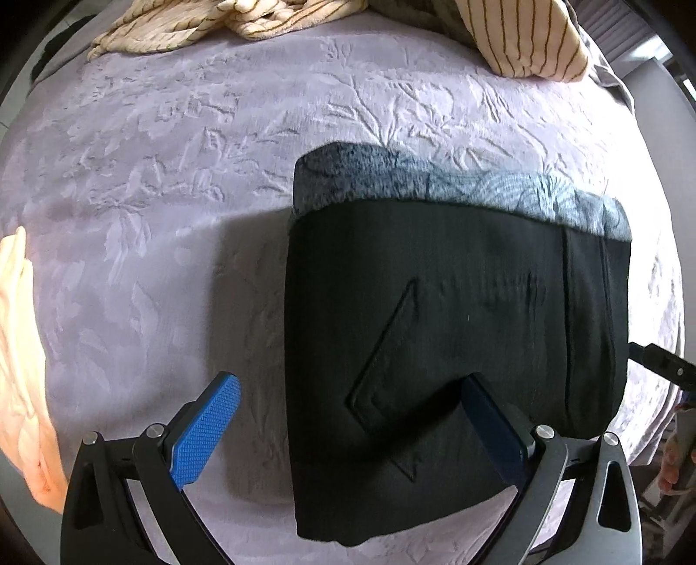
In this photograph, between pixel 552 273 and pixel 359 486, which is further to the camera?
pixel 552 273

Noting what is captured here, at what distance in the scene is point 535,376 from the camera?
4.93 inches

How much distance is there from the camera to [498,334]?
12.1cm

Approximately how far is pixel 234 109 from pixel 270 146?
54mm

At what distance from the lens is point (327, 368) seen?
104mm

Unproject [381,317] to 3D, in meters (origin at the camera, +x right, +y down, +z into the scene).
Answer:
(0.013, 0.009, 0.106)

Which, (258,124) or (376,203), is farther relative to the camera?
(258,124)

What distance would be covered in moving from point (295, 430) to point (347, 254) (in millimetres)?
80

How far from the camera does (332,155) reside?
11.4cm

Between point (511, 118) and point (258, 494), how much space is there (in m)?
0.39

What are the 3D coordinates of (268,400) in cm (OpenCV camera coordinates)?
(-5.0, 6.5, 15.3)

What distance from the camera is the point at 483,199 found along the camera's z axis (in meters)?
0.11

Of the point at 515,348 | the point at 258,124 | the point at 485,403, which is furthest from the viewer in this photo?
the point at 258,124

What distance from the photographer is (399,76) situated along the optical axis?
0.18m

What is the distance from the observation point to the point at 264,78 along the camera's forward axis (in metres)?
0.17

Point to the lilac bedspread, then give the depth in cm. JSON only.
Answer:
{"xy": [173, 217], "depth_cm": 15.4}

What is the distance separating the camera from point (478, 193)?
0.366 feet

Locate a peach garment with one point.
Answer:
[21,370]

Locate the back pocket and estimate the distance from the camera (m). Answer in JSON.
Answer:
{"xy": [391, 383], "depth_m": 0.105}

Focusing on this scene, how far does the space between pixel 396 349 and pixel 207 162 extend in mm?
179
